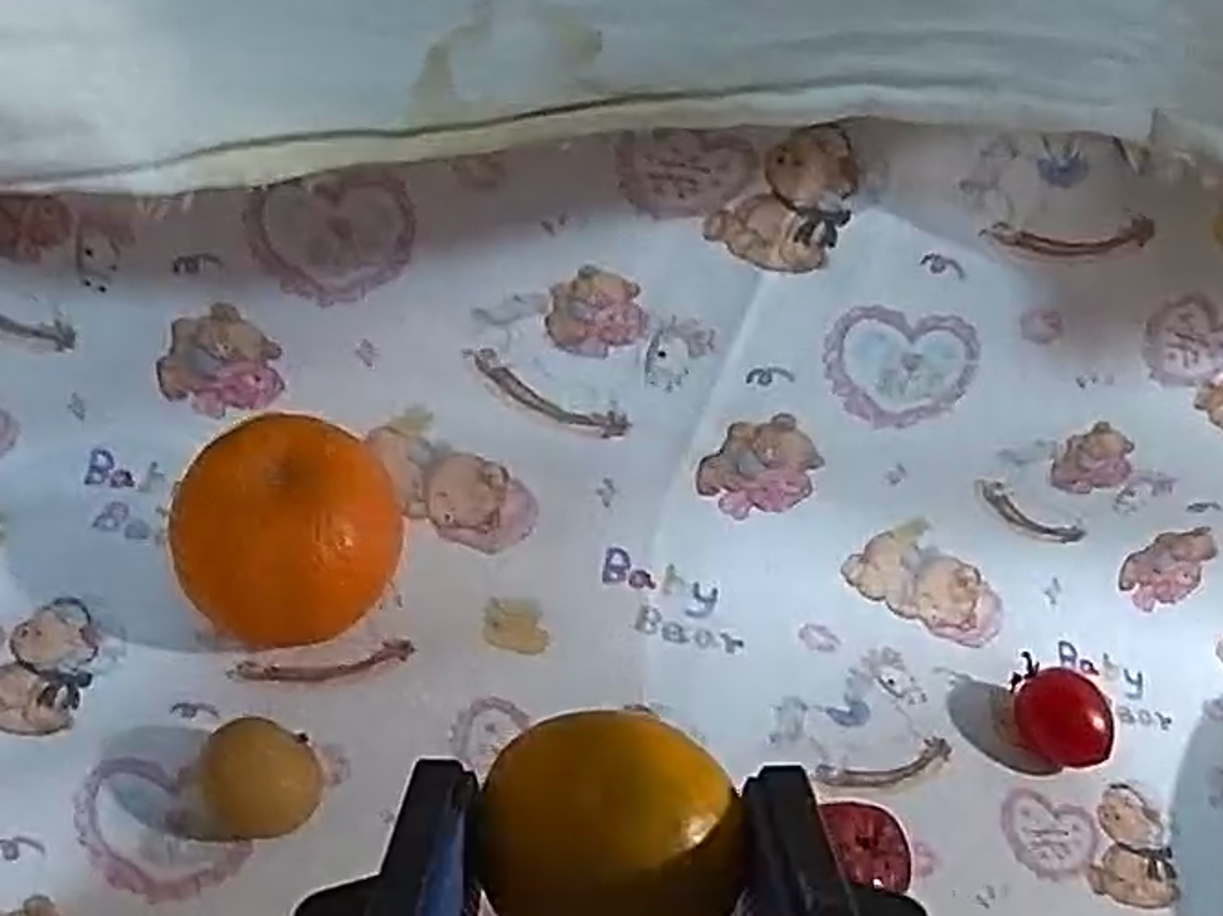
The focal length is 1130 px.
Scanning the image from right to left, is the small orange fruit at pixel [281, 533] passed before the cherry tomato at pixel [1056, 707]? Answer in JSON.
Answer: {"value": "no"}
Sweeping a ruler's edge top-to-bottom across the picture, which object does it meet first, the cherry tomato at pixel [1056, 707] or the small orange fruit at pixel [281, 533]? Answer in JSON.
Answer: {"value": "the small orange fruit"}
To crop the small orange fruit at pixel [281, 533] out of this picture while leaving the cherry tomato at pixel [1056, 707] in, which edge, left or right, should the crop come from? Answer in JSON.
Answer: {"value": "left"}
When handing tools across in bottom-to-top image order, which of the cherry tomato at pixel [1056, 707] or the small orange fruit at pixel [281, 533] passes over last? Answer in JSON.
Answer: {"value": "the small orange fruit"}
